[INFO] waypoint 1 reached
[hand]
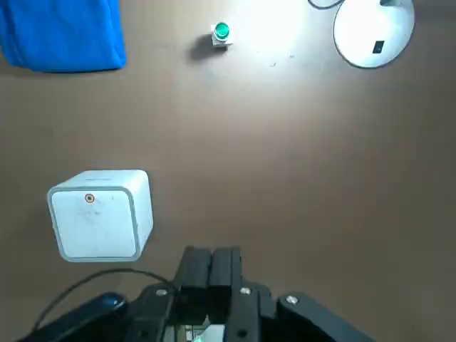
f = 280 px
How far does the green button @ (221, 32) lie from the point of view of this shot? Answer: 0.427 metres.
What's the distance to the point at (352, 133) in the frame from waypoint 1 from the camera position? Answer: 0.554 metres.
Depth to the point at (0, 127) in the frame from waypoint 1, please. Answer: 0.545 metres.
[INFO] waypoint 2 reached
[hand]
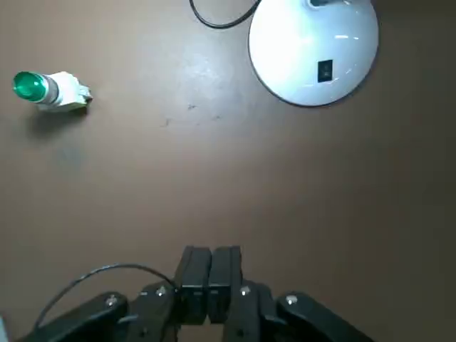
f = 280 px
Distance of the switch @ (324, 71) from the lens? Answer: 0.297 metres.
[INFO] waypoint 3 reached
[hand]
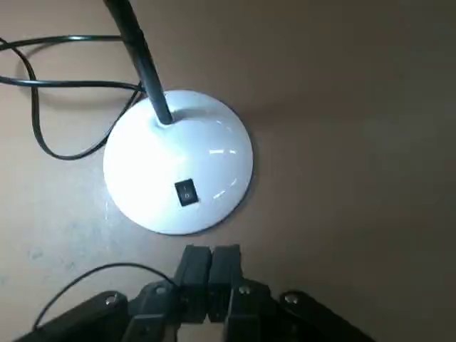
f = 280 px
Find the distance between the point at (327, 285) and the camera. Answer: 0.245 metres.
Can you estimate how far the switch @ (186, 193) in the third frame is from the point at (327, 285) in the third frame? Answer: 0.151 metres.
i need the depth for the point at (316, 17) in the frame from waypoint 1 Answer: 0.491 metres.
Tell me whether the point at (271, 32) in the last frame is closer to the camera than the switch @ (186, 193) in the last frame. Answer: No.
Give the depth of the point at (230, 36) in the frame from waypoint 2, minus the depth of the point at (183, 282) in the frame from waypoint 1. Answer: 0.198 metres.
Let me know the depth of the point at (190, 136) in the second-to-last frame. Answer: 0.322 metres.
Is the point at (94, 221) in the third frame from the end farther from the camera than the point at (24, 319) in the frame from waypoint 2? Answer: Yes.
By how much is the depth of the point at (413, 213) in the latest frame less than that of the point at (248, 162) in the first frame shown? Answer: 0.309 metres.
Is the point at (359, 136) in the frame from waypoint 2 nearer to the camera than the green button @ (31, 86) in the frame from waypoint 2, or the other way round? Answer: The green button @ (31, 86) in the frame from waypoint 2.
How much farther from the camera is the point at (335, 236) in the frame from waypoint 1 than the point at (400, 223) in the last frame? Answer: 0.365 metres.
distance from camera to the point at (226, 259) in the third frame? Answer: 0.124 metres.
